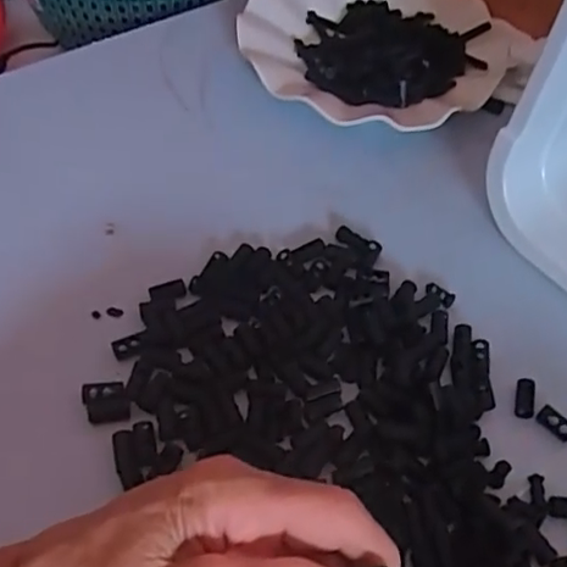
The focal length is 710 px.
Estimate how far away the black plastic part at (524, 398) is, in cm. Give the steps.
Edges: (525, 378), (524, 419)
Physical size ~ 2.0 cm
Size in pixels = sqrt((525 - 524)**2 + (419 - 378)**2) = 41 px
Distance from the camera = focal length * physical size / size in pixels = 710 * 2.0 / 41 = 34.6 cm
